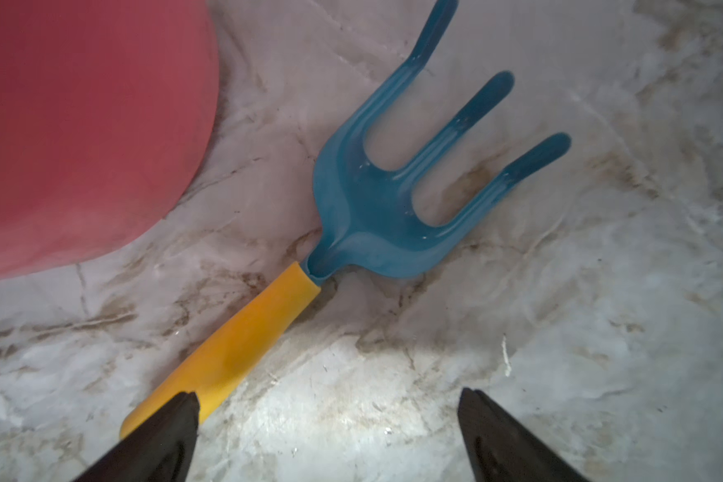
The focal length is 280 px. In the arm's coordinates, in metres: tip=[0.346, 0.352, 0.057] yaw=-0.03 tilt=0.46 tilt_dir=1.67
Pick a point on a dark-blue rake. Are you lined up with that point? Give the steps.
Dark-blue rake: pixel (369, 205)
Going straight down, the gripper lands at: (338, 358)
Error right in the image ≈ 0.014 m
Error up in the image ≈ 0.066 m
Image right, in the arm's axes = (cos(yaw), sin(yaw)) = (cos(-0.03), sin(-0.03)) = (1.000, -0.030)
Image up, in the arm's axes = (-sin(yaw), cos(yaw)) = (0.030, 1.000)
Move = error right × image right + error up × image up = 0.014 × (1.000, -0.030) + 0.066 × (0.030, 1.000) = (0.016, 0.066) m
Goal = tip + move = (0.346, 0.352) + (0.016, 0.066) = (0.362, 0.418) m
Distance to move = √(0.016² + 0.066²) = 0.068 m
Lined up (within 0.02 m)? 0.068 ≥ 0.02, so no
